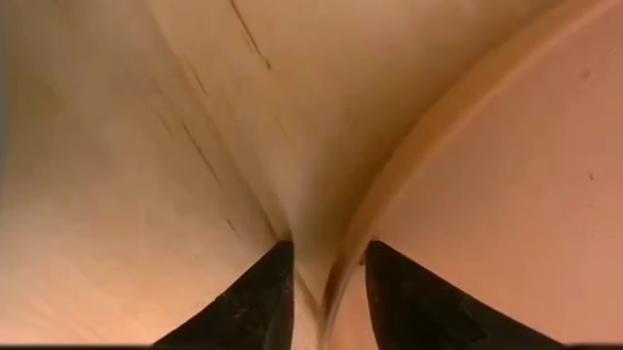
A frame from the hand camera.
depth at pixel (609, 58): 90 mm
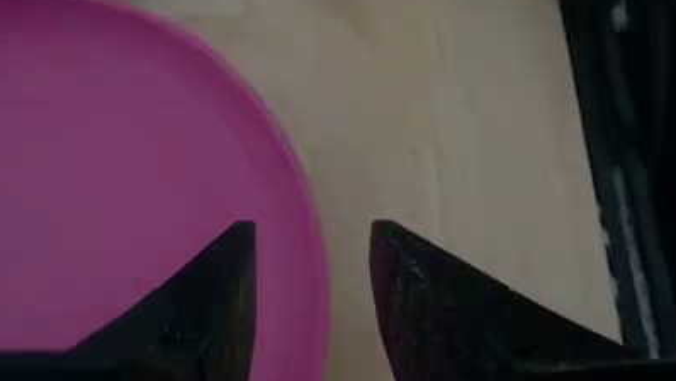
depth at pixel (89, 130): 182 mm
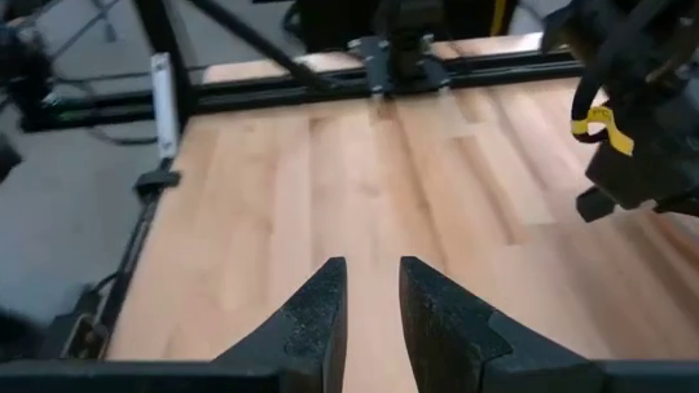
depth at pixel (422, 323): 88 mm
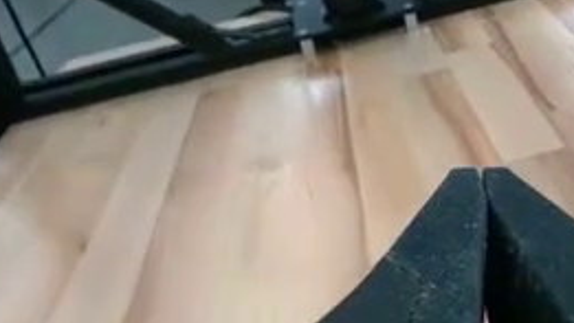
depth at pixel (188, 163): 579 mm
